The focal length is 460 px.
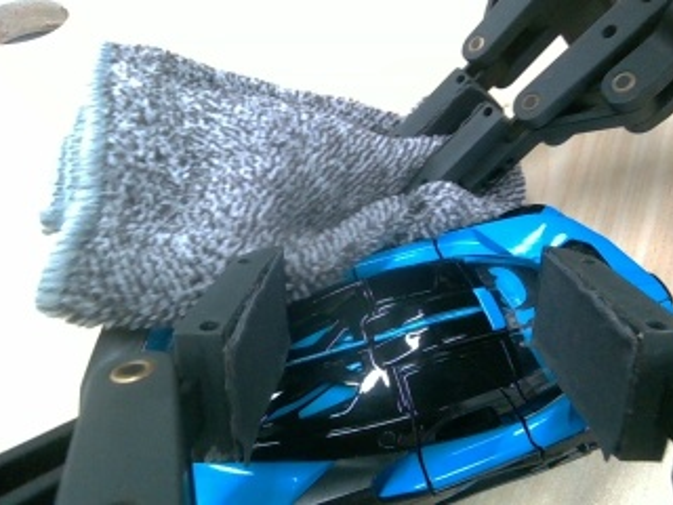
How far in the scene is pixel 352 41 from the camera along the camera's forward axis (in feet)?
0.788

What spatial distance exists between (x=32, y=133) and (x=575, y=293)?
0.712 ft

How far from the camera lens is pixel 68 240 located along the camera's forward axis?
0.090 meters

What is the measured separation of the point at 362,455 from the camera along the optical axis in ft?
0.267

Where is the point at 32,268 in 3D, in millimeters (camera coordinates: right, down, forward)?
(-101, 5, 158)

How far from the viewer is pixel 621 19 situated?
0.110 metres

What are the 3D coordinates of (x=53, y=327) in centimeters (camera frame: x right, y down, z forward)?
(-8.6, 2.3, 14.5)

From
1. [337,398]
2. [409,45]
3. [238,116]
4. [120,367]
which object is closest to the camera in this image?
[120,367]

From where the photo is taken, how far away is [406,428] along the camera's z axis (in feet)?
0.270

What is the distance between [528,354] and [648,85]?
74mm

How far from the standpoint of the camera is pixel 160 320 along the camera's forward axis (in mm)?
94

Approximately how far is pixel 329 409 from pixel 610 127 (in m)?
0.104

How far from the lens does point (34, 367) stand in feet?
0.450

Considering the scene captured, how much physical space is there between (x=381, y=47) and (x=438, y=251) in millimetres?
165

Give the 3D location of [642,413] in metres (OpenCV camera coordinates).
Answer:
(0.044, 0.023, 0.063)

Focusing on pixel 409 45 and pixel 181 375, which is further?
pixel 409 45

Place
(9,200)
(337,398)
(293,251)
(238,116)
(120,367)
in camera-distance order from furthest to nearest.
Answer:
(9,200)
(238,116)
(293,251)
(337,398)
(120,367)

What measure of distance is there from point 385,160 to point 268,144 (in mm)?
34

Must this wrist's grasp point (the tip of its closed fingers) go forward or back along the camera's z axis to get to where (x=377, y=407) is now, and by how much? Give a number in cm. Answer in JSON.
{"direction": "back", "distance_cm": 2.8}

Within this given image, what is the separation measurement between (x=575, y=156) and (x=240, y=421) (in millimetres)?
176

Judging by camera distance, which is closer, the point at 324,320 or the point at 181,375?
the point at 181,375

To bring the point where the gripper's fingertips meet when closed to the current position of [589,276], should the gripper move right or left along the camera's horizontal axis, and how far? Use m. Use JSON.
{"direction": "right", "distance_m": 0.027}

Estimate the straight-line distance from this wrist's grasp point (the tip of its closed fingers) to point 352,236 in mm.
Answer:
18

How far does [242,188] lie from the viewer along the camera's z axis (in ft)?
0.394

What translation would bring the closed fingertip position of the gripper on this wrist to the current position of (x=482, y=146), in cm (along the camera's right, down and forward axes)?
(2.4, -3.8, 1.6)

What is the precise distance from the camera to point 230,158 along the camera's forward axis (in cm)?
12.3

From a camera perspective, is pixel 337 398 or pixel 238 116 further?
pixel 238 116
